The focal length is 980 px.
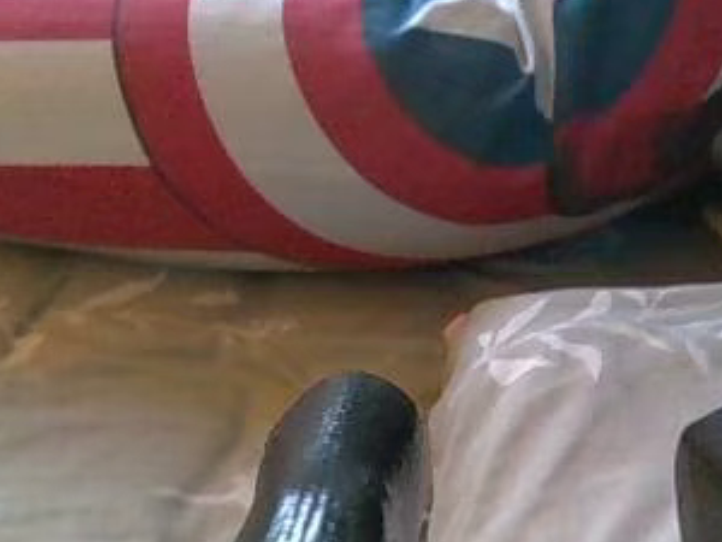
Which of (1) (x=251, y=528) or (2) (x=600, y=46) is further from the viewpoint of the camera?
(2) (x=600, y=46)

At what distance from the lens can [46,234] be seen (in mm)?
675

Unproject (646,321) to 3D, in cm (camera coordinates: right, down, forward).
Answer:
(14.8, 2.6, 49.3)

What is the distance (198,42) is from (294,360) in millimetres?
196

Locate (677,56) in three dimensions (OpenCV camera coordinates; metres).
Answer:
(0.194, -0.130, 0.595)

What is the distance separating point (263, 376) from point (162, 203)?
12.4cm

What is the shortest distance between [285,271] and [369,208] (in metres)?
0.107

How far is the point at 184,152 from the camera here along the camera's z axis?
24.05 inches

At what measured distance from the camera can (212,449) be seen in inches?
22.12

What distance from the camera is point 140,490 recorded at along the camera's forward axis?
53.8cm

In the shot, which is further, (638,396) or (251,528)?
(638,396)

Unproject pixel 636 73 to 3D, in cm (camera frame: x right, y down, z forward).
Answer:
(16.9, -12.0, 59.7)

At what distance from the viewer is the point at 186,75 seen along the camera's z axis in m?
0.602

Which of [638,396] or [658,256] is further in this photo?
[658,256]

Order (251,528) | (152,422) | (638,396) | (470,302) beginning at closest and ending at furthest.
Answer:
1. (251,528)
2. (638,396)
3. (152,422)
4. (470,302)

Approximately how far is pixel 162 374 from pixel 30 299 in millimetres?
122

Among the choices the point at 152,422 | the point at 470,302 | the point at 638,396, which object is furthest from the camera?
the point at 470,302

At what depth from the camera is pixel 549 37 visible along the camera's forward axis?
0.595m

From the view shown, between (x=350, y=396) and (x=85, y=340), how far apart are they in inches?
22.67

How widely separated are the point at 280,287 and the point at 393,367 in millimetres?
113

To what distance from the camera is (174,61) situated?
23.79 inches

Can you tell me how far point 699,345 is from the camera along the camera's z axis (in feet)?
1.547

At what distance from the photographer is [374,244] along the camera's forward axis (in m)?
0.632
